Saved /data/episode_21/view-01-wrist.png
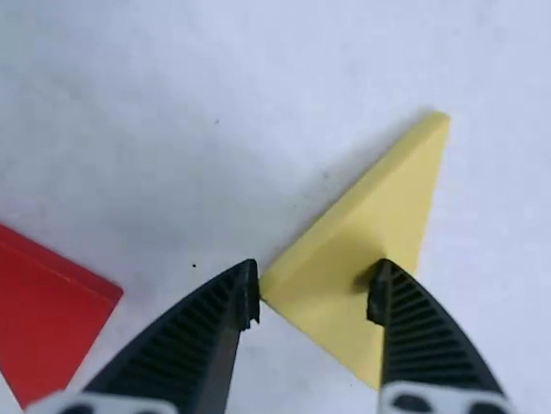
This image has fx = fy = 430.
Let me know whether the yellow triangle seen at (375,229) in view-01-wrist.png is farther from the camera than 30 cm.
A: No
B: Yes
A
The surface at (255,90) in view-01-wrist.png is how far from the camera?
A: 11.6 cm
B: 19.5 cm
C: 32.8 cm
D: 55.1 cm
A
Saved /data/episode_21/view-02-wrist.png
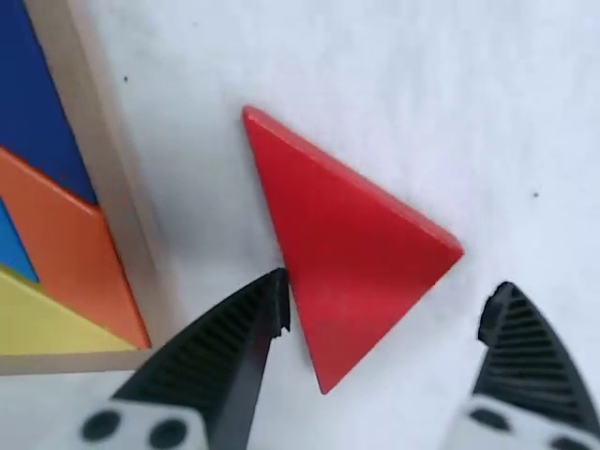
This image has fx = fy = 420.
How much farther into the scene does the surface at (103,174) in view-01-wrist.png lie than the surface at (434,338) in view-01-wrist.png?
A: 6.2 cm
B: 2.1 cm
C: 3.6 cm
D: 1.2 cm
C
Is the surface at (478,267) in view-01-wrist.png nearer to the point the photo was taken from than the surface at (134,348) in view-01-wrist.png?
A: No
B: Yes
A
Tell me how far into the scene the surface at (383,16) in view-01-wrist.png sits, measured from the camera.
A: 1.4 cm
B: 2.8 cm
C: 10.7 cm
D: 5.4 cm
C
